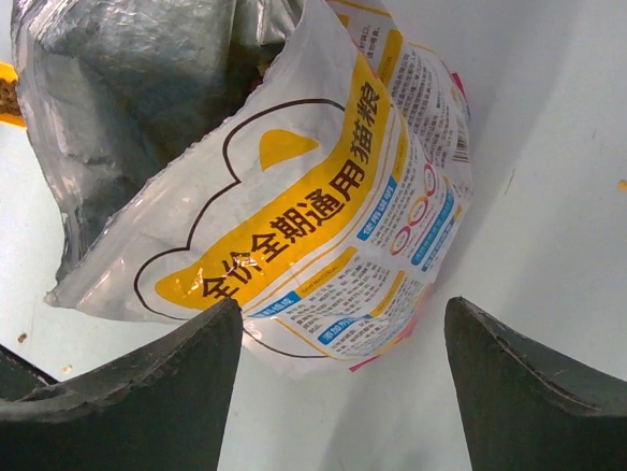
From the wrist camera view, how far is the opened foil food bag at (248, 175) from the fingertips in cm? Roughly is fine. 7
